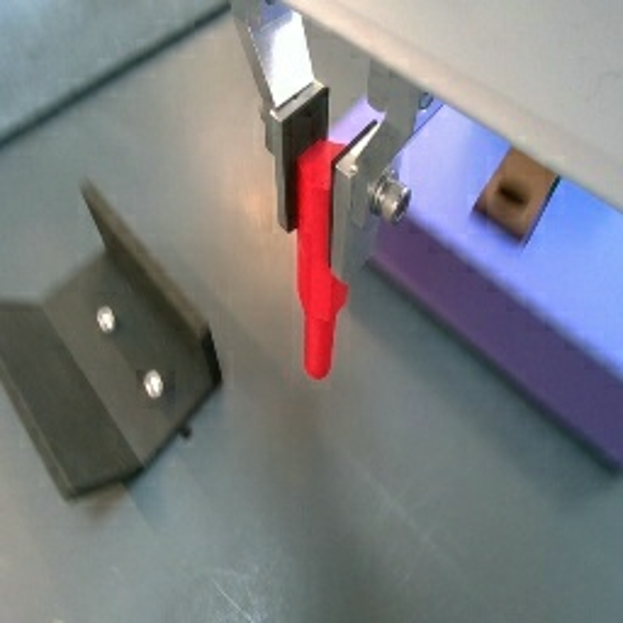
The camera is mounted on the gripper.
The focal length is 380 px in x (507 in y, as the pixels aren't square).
the spot at [159, 585] camera depth (cm):
18.5
depth order the spot at [52, 159] vs the spot at [490, 195] - farther:
spot at [52, 159]
the spot at [463, 546]/the spot at [419, 385] closer to camera:
spot at [463, 546]
the spot at [419, 385] to the spot at [463, 546] dist (cm):
7.0
the spot at [410, 154] distance from viewpoint (cm):
24.6
d(the spot at [410, 154], the spot at [54, 79]) (cm):
31.7
the spot at [490, 195] to the spot at [52, 159] dist (cm):
33.6
distance camera to the spot at [54, 79] (cm):
33.8
